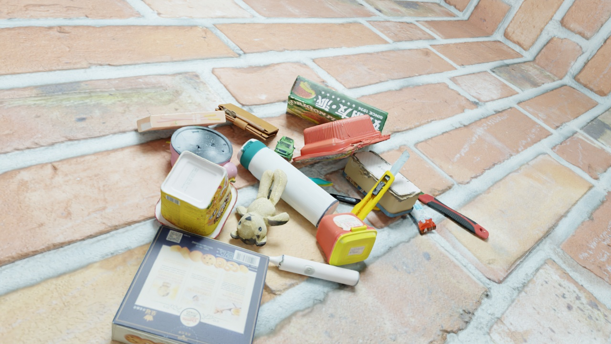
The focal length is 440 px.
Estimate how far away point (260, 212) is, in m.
0.75
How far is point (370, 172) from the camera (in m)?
0.93
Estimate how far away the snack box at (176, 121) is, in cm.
89.0
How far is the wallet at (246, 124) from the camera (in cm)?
98.5
